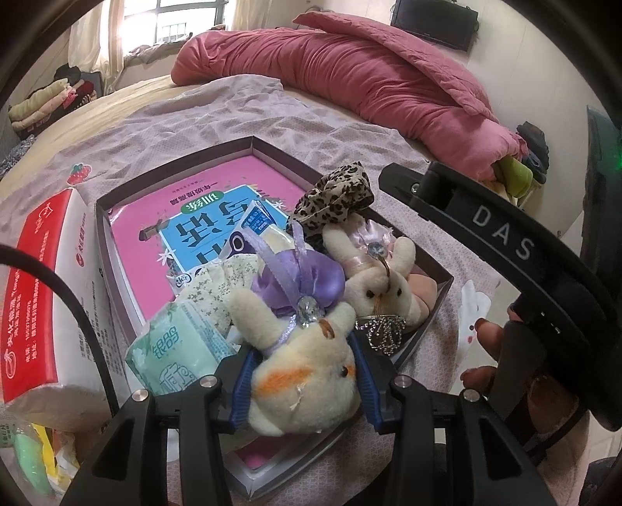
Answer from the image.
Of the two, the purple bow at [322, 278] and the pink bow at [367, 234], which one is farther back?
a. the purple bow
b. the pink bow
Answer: b.
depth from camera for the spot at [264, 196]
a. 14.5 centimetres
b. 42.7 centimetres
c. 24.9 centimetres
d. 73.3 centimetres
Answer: c.
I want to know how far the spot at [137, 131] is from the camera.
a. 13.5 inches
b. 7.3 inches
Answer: a.
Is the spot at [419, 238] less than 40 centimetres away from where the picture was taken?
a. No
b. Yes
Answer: b.
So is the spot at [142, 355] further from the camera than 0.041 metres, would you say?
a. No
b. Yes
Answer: b.
